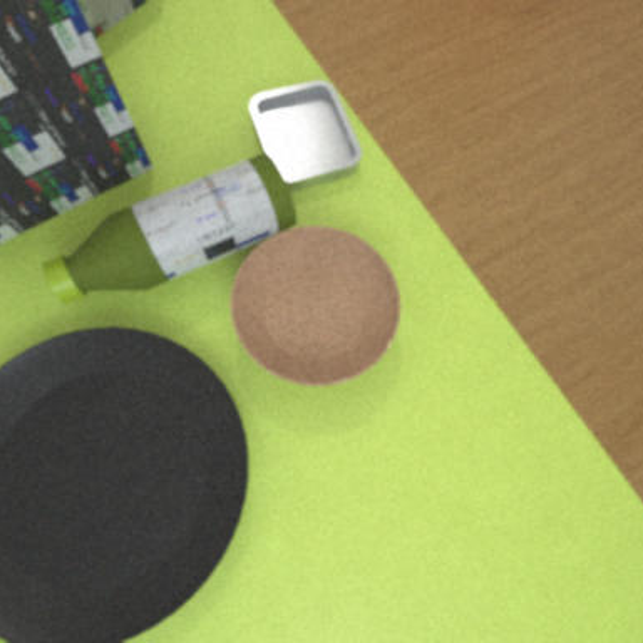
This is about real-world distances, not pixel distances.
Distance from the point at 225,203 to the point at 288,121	125 millimeters
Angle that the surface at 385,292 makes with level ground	54 degrees
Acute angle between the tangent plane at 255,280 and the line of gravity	42 degrees
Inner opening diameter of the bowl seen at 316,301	111 millimeters
